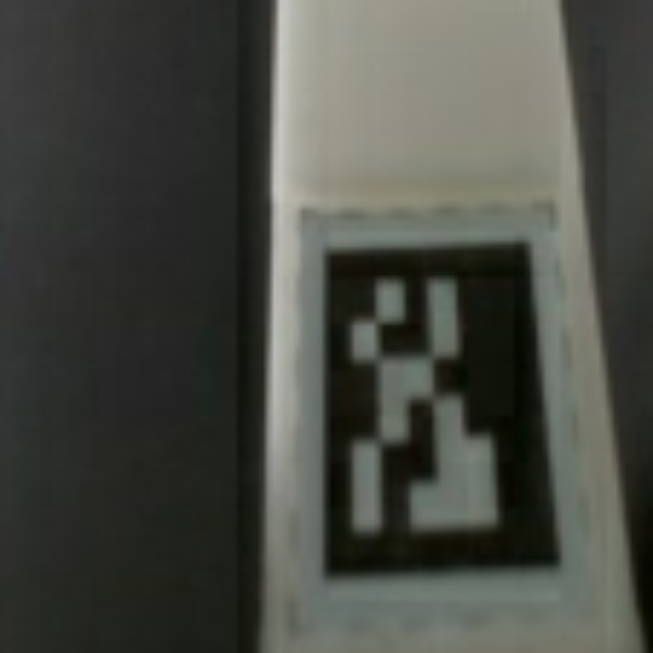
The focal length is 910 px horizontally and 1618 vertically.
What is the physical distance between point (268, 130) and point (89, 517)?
143 millimetres

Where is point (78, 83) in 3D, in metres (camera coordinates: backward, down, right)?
(-0.267, -0.039, -0.071)

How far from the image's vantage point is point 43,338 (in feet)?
1.047

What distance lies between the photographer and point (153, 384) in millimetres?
332

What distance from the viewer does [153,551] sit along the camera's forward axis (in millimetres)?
383

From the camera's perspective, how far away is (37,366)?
0.326 meters

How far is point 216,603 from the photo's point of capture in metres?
0.404

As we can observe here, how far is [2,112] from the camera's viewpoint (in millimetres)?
272

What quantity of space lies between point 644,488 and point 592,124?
129 millimetres

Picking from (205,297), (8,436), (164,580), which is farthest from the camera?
(164,580)

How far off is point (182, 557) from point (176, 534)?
0.011m

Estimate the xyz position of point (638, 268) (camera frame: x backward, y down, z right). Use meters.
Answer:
(-0.308, -0.011, 0.107)

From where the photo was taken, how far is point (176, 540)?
379mm

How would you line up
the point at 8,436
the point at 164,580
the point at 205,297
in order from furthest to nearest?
the point at 164,580, the point at 8,436, the point at 205,297

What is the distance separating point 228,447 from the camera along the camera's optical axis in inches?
13.81

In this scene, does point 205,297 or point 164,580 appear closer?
point 205,297

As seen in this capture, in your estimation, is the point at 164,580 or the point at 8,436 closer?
the point at 8,436

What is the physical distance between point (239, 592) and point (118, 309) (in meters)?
0.115

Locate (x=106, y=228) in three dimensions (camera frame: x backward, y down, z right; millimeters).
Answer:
(-295, -18, -69)

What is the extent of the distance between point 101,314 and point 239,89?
7.7 cm

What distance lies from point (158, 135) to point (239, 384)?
7.4 cm

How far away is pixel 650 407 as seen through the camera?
1.131 feet
